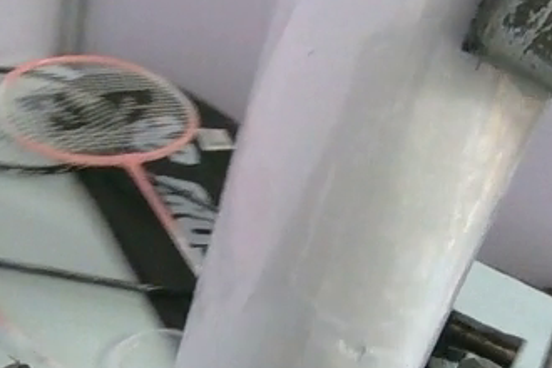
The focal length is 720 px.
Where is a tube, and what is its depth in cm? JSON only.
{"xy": [387, 126], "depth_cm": 13.8}
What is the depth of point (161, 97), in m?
0.808
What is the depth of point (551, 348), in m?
0.658
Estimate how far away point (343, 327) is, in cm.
15.6
